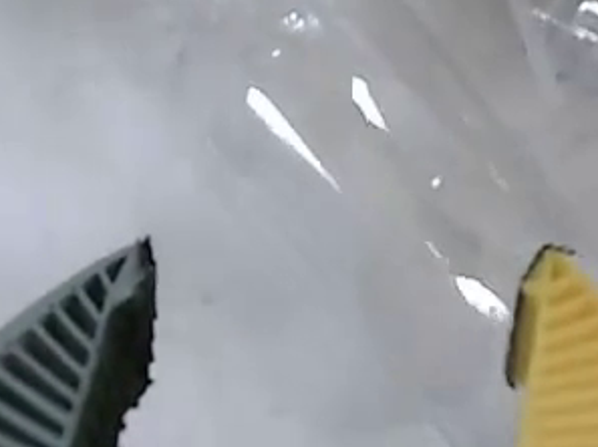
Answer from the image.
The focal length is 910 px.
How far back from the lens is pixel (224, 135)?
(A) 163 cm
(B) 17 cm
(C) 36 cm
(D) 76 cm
(B)
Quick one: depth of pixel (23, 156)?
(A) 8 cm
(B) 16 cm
(B)
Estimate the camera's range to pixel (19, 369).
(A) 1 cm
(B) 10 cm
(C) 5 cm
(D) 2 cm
(B)
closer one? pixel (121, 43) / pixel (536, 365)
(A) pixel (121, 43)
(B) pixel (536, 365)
(B)
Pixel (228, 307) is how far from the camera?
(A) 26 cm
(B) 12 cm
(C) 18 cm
(C)
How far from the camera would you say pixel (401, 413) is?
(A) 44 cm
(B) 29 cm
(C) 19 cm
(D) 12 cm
(C)
